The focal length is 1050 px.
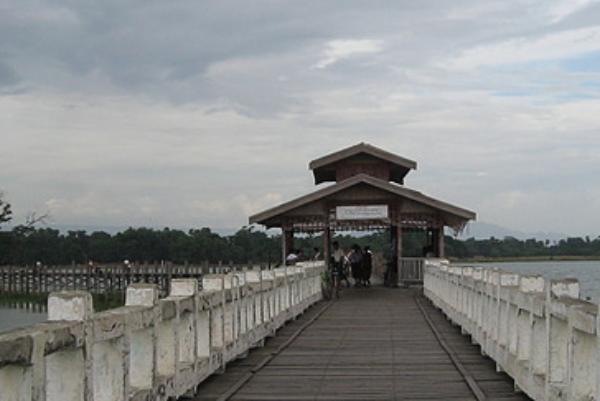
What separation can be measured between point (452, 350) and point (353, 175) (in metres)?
20.8

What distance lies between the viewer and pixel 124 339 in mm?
7363

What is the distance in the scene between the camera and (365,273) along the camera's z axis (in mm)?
33804

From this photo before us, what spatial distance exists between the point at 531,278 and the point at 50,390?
179 inches

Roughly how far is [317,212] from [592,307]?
25.6 meters

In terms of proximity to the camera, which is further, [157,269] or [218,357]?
[157,269]

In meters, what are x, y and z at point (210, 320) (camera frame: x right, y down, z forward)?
(-0.94, 1.26, 10.93)

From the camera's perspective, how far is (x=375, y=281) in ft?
125

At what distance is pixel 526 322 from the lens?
30.9 feet

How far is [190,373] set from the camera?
31.5 ft

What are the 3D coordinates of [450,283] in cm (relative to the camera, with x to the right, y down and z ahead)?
(258, 142, 1793)

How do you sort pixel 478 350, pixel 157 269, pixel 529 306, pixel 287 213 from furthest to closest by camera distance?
pixel 157 269 > pixel 287 213 > pixel 478 350 > pixel 529 306

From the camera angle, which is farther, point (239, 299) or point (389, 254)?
point (389, 254)

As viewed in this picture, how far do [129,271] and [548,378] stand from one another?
43.0m

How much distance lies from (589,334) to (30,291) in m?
53.4

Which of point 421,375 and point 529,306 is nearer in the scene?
point 529,306

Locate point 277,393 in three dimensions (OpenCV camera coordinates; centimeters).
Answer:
(-21, 181, 983)

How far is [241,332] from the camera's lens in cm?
1287

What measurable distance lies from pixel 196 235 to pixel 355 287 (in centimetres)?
3934

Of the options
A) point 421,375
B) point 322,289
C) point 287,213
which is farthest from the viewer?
point 287,213

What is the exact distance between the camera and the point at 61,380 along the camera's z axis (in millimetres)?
6274

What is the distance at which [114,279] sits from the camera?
5252 centimetres

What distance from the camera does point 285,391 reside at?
32.6ft
